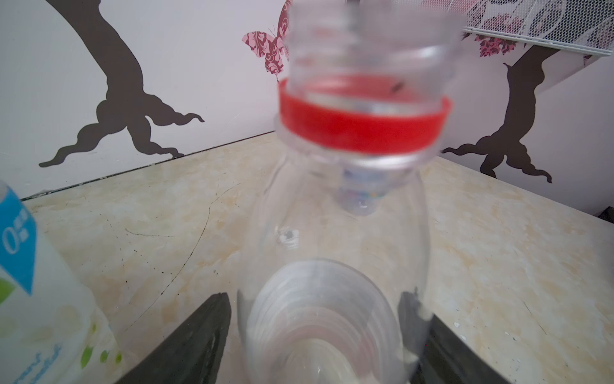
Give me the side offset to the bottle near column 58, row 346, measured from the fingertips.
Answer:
9.8 cm left
